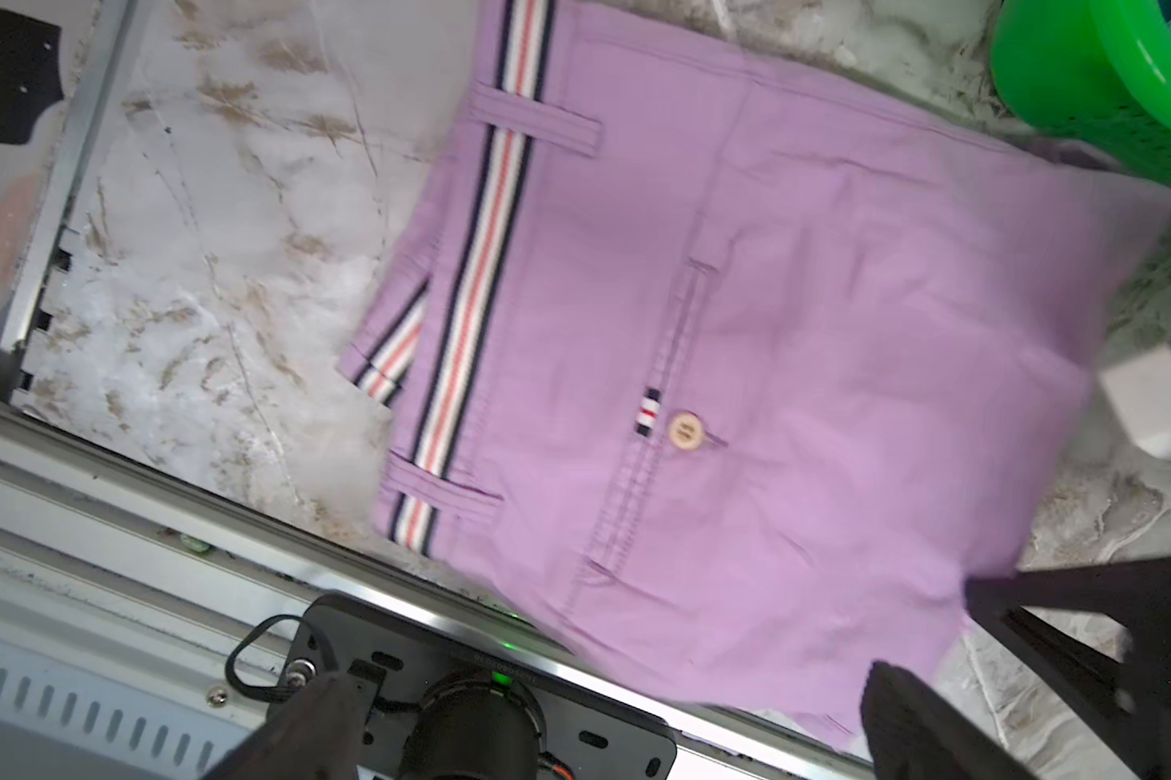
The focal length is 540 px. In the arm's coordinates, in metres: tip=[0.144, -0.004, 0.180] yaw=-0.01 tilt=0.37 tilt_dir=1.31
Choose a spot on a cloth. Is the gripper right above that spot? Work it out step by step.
Cloth: pixel (745, 300)
Going straight down, the gripper lands at: (582, 464)
Error right in the image ≈ 0.071 m
Error up in the image ≈ 0.068 m
Image right, in the arm's axes = (cos(yaw), sin(yaw)) = (cos(-0.01), sin(-0.01)) = (1.000, -0.010)
Image up, in the arm's axes = (-sin(yaw), cos(yaw)) = (0.010, 1.000)
Move = error right · image right + error up · image up = 0.071 · (1.000, -0.010) + 0.068 · (0.010, 1.000) = (0.072, 0.067) m
Goal = tip + move = (0.144, -0.004) + (0.072, 0.067) = (0.216, 0.063) m
Length of the move = √(0.072² + 0.067²) = 0.098 m
Lined up (within 0.02 m)? 0.098 ≥ 0.02, so no
